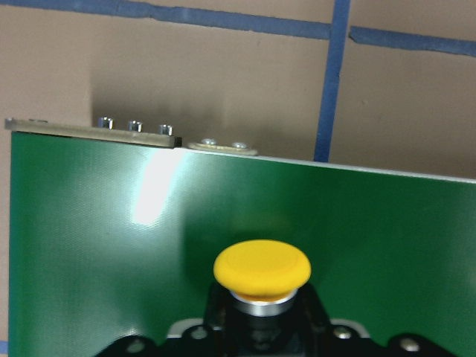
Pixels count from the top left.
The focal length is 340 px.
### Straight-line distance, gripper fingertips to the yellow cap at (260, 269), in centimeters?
2.6 cm

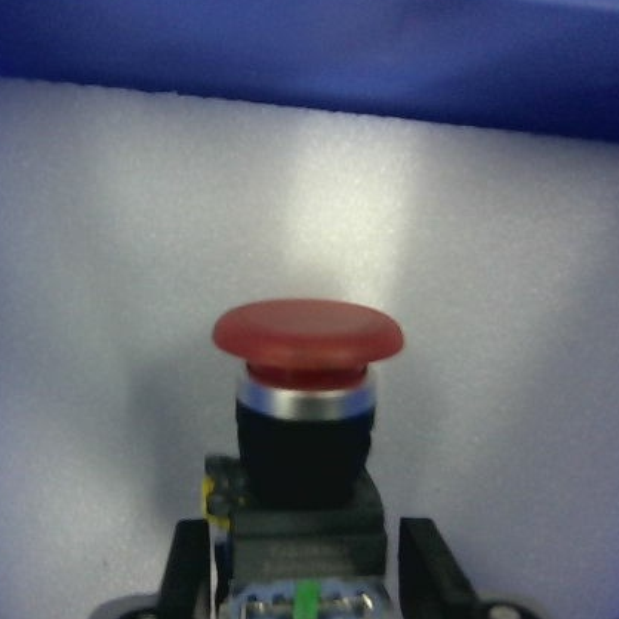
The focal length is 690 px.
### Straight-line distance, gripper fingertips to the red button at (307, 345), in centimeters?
5.9 cm

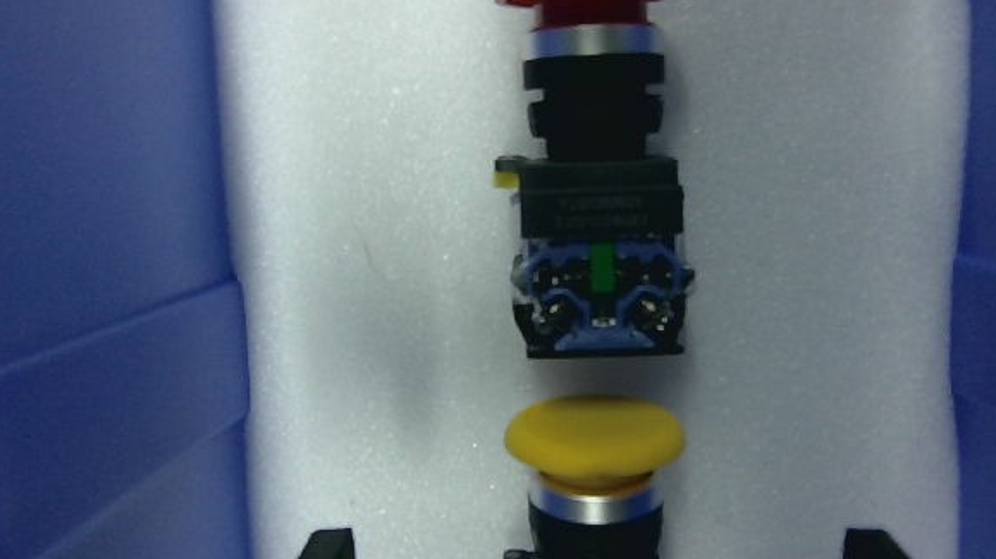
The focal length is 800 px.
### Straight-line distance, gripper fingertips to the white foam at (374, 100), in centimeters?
11.1 cm

